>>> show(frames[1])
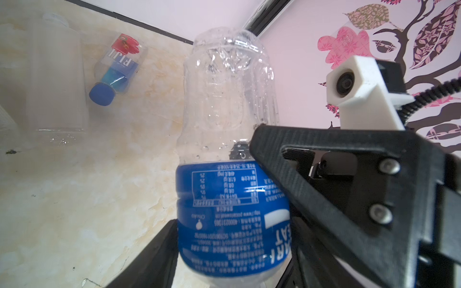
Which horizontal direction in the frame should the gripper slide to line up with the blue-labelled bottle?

left

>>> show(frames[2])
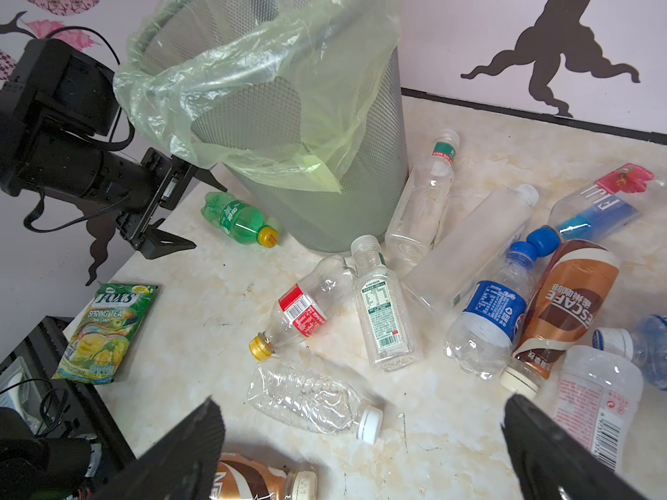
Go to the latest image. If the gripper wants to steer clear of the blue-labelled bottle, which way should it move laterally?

left

